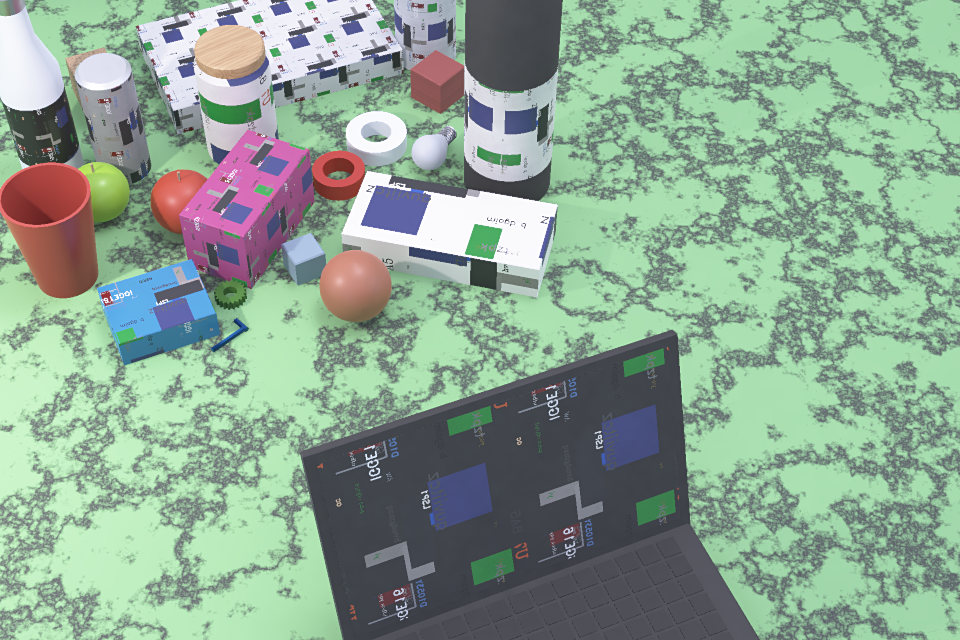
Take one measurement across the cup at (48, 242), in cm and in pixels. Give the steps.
Real span ≈ 12.6 cm
Opposite edges: (41, 163), (54, 297)
Span in the image = √((54 - 41)² + (297 - 163)²) = 135 px
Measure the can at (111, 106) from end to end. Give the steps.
Real span ≈ 13.7 cm
Opposite edges: (98, 54), (131, 184)
Span in the image = √((131 - 98)² + (184 - 54)²) = 134 px
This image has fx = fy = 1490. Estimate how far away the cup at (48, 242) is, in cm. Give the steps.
Depth = focal length · real span / span in the image = 1490 · 12.6 / 135 = 139.1 cm
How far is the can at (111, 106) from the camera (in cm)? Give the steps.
Depth = focal length · real span / span in the image = 1490 · 13.7 / 134 = 152.3 cm
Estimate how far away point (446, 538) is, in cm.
114.6
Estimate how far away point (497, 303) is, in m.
1.406
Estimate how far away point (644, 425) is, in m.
1.172
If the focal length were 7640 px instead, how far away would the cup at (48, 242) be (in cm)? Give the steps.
Depth = focal length · real span / span in the image = 7640 · 12.6 / 135 = 713.1 cm
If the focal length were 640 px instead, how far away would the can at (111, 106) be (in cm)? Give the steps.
Depth = focal length · real span / span in the image = 640 · 13.7 / 134 = 65.4 cm
